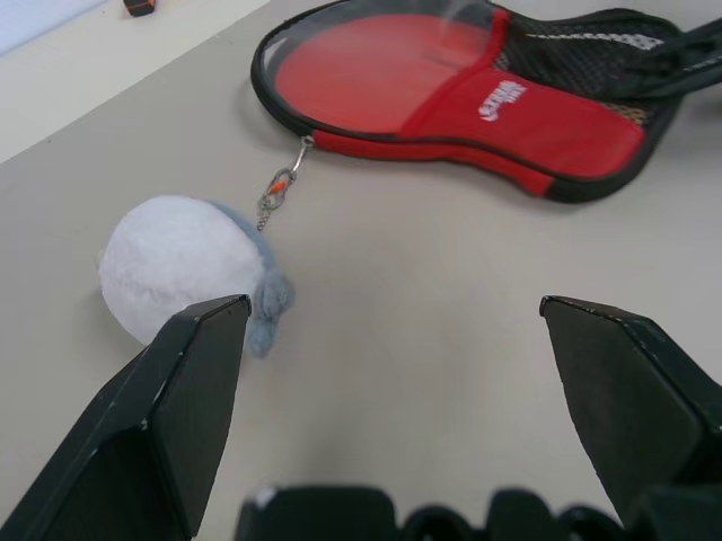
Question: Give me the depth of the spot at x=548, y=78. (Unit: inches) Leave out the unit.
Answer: 11

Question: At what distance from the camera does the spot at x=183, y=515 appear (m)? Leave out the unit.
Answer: 0.07

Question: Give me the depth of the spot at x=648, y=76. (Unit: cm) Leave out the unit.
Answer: 26

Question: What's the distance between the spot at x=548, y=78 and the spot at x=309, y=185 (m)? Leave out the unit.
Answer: 0.17

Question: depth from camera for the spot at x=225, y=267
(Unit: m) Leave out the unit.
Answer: 0.17

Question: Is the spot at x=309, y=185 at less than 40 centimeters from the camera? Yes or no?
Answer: yes

